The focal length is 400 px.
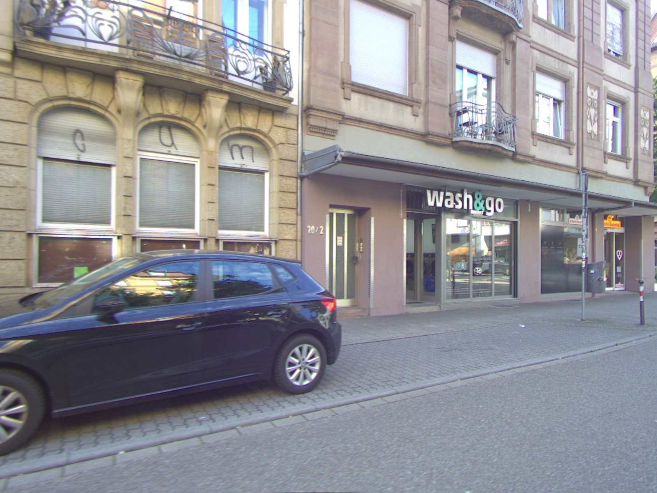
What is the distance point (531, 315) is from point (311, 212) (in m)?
5.57

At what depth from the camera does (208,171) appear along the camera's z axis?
7404 mm

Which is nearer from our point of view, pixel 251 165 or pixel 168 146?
pixel 168 146

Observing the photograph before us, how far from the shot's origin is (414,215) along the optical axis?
1102 cm

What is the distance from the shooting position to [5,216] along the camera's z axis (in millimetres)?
5842

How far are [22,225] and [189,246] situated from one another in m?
2.48

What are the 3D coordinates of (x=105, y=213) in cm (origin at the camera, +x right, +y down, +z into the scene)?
(-379, -53, 683)

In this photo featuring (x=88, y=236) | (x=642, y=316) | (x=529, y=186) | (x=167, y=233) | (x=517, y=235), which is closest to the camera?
(x=88, y=236)

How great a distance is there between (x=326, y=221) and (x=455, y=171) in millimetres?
3065

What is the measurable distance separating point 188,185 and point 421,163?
4654 millimetres

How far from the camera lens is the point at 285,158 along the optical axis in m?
8.21

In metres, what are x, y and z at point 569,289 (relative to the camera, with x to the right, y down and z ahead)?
(7.96, 1.37, 13.47)

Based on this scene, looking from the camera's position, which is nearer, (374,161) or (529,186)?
(374,161)

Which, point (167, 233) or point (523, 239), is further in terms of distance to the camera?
point (523, 239)

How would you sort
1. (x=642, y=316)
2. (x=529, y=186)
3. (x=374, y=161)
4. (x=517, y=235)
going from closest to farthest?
(x=374, y=161) < (x=642, y=316) < (x=529, y=186) < (x=517, y=235)

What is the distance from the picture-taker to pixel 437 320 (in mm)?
8472

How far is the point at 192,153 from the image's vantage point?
7555 mm

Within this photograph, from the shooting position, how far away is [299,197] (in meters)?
8.39

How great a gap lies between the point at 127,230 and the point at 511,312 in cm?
839

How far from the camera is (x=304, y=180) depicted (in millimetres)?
8346

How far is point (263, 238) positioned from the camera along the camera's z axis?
8.01 metres

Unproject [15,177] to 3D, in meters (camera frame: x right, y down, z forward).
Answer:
(-4.65, -0.99, 5.94)

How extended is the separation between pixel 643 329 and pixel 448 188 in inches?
196
